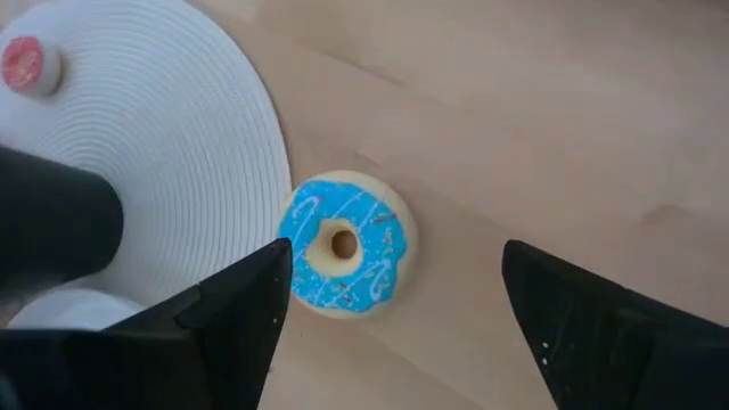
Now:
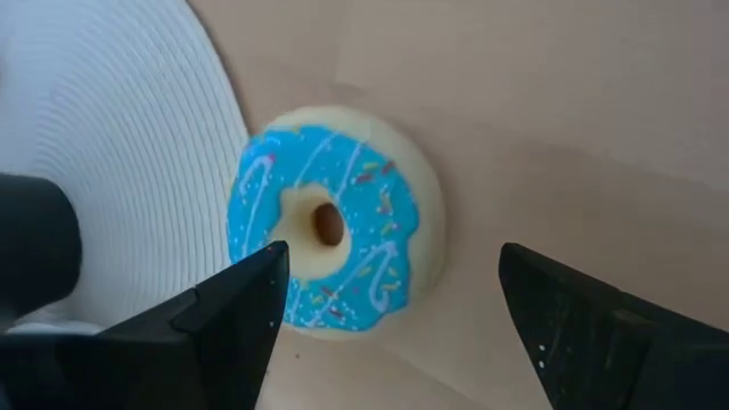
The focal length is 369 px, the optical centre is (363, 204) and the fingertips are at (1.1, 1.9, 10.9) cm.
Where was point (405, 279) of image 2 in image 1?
[393, 283]
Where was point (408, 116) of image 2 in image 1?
[406, 187]
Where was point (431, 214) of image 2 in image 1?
[412, 248]
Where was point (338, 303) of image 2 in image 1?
[349, 293]
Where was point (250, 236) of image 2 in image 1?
[294, 245]
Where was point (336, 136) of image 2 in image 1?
[364, 193]
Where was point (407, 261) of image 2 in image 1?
[395, 272]
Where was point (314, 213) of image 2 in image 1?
[334, 236]
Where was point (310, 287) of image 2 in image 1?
[331, 282]
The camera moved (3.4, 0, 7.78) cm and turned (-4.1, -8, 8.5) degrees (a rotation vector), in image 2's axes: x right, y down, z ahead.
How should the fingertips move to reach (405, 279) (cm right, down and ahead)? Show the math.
Match in image 1: (393, 283)
Lens distortion: small
Without the rotation = (393, 283) rotated by (4.1, 8, -8.5) degrees = (455, 248)
Shift in x = 455 - 405 = 50 px
Pixels from centre = 455 - 363 = 92 px
Depth = (focal length * move right - pixels from centre * move ahead) / shift = (369 * 3.4 - 92 * 7.78) / 50 = (1254.6 - 715.76) / 50 = 538.84 / 50 = 10.8 cm
Right of the camera = (x - centre x) * depth / focal length = (405 - 363) * 10.8 / 369 = 1.2 cm
Down from the camera = (y - centre y) * depth / focal length = (279 - 204) * 10.8 / 369 = 2.2 cm
From the fingertips = (right, down, depth) - fingertips = (1.2, 2.2, 10.8) - (1.1, 1.9, 10.9) = (0.1, 0.3, -0.1) cm
Between the fingers? yes
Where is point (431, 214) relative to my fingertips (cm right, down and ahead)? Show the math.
Match in image 1: (412, 248)
Lens distortion: small
Without the rotation = (412, 248) rotated by (4.1, 8, -8.5) degrees = (469, 211)
Shift in x = 469 - 431 = 38 px
Pixels from centre = 469 - 363 = 106 px
Depth = (focal length * move right - pixels from centre * move ahead) / shift = (369 * 3.4 - 106 * 7.78) / 38 = (1254.6 - 824.68) / 38 = 429.92 / 38 = 11.3 cm
Right of the camera = (x - centre x) * depth / focal length = (431 - 363) * 11.3 / 369 = 2.1 cm
Down from the camera = (y - centre y) * depth / focal length = (214 - 204) * 11.3 / 369 = 0.3 cm
From the fingertips = (right, down, depth) - fingertips = (2.1, 0.3, 11.3) - (1.1, 1.9, 10.9) = (1.0, -1.6, 0.4) cm
Between the fingers? maybe
